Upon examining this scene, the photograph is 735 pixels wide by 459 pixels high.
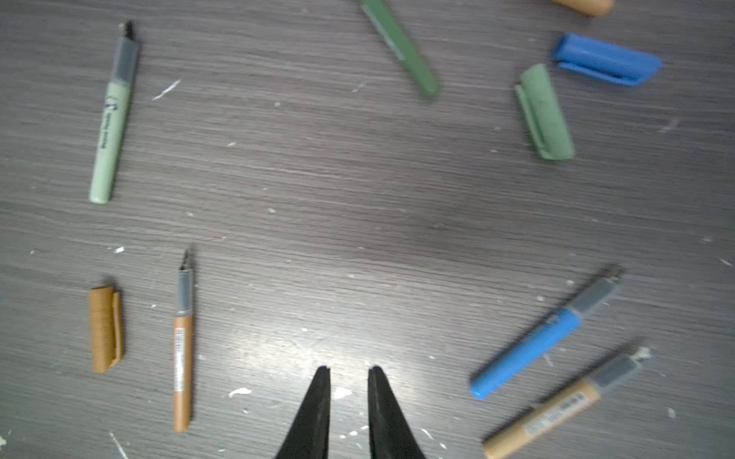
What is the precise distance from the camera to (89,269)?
197mm

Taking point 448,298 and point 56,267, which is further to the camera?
point 56,267

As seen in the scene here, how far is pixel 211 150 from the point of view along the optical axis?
7.38 inches

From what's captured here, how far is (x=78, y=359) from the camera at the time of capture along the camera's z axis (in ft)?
0.656

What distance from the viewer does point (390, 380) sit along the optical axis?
0.182 metres

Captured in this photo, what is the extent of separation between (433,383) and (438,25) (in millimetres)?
231

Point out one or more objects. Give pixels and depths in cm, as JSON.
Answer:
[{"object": "tan pen", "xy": [556, 412], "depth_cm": 16.5}]

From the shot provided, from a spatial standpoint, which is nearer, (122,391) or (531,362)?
(531,362)

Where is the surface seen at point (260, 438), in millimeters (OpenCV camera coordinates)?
(-67, 143, 190)

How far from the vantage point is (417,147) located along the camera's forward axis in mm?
177

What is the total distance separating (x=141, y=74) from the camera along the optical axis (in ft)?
0.622

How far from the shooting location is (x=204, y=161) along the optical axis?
18.8 cm

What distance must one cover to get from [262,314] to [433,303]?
12.3cm

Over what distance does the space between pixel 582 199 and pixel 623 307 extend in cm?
7.2

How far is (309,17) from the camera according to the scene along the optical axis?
7.08 inches

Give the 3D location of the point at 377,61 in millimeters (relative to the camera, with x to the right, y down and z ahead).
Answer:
(18, -110, 177)

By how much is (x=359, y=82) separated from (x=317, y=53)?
0.116ft
